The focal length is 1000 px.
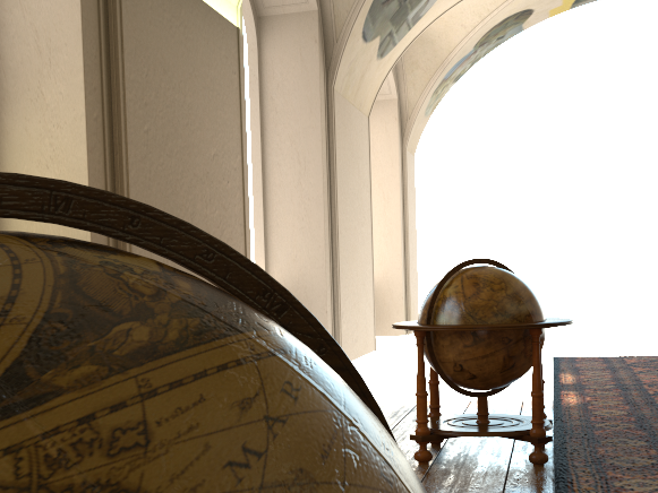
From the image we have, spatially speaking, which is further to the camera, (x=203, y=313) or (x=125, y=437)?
(x=203, y=313)

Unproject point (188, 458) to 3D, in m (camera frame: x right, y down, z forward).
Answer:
(-0.09, 0.13, 0.62)

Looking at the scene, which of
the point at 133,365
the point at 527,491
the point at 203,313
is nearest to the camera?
the point at 133,365

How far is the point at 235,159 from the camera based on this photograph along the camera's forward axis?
34.0 feet

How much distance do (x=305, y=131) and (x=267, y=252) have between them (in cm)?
186

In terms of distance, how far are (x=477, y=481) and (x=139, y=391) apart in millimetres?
6059

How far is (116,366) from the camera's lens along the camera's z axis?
2.14 ft

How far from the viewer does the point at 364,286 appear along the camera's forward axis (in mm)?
17351

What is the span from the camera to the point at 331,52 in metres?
15.3

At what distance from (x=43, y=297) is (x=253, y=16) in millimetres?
14630

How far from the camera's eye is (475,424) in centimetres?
729

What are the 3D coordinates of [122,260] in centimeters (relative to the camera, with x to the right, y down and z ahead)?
(-17, 1, 82)

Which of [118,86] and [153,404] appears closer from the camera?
[153,404]

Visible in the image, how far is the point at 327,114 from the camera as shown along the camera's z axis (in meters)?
15.3

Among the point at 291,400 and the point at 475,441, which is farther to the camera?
the point at 475,441

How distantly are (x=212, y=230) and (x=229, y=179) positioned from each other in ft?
2.62

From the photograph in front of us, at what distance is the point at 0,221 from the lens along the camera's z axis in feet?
24.0

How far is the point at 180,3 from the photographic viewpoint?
8985 millimetres

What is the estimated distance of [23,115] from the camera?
7292mm

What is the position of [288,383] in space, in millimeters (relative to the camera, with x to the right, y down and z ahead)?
(-31, 103, 750)

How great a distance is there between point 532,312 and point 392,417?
8.91 ft

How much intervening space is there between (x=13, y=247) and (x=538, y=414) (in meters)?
6.45

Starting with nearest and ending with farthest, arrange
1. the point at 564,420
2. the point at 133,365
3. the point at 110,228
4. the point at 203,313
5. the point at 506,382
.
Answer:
the point at 133,365
the point at 203,313
the point at 110,228
the point at 506,382
the point at 564,420
